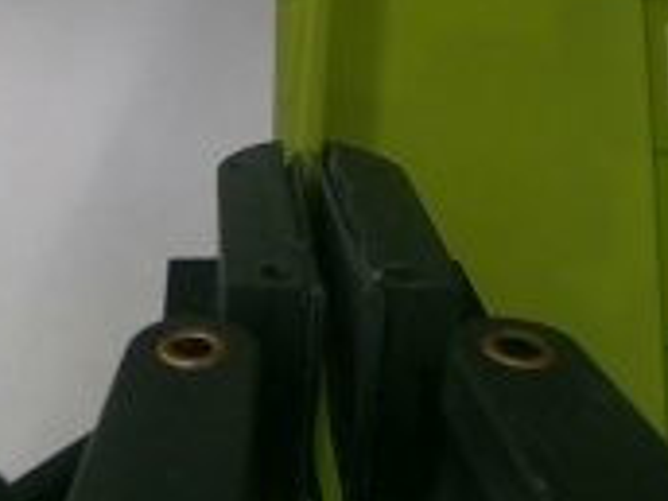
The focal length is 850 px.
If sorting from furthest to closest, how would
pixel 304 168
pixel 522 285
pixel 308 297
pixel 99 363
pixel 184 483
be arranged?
pixel 99 363
pixel 522 285
pixel 304 168
pixel 308 297
pixel 184 483

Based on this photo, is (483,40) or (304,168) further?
(483,40)

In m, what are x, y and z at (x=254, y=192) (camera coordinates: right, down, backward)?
(-0.009, -0.007, -0.097)

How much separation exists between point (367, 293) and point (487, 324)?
0.036ft

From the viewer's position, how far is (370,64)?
144 mm

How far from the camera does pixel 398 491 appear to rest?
0.277 ft

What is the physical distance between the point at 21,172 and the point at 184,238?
0.063m

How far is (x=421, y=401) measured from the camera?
0.269 ft

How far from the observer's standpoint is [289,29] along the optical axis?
0.387 ft

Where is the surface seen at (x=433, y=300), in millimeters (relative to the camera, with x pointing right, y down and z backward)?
(9, 4, -79)

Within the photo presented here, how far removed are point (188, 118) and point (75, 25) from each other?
2.57 inches

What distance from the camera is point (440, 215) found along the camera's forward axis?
148mm

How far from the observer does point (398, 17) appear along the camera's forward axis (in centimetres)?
14.8

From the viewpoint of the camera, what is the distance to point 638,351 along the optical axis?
0.546ft

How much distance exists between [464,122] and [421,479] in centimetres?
8.4

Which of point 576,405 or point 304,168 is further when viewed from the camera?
point 304,168

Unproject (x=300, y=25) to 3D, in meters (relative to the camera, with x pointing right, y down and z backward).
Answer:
(-0.005, -0.030, -0.111)

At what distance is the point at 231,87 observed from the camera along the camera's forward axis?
0.833 ft

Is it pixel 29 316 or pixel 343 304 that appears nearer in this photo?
pixel 343 304

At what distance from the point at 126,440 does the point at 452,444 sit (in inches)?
1.20

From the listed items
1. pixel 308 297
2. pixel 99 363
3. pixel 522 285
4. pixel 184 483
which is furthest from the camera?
pixel 99 363

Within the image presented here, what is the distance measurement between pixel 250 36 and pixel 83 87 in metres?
0.057

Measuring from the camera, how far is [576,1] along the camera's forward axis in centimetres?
17.0
